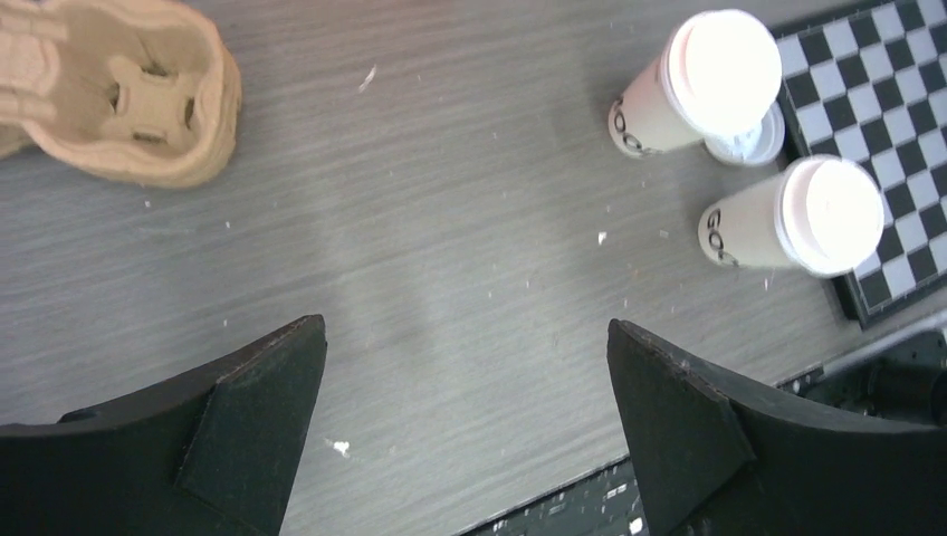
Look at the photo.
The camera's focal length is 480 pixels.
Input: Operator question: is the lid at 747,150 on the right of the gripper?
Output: Yes.
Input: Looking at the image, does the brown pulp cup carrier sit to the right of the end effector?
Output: No.
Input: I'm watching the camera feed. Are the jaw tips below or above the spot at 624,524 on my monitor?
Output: Above.
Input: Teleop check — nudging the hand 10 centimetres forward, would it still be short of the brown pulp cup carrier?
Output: Yes.
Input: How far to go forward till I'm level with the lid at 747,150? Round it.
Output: 31 centimetres.
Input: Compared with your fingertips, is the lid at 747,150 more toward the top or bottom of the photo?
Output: Top.
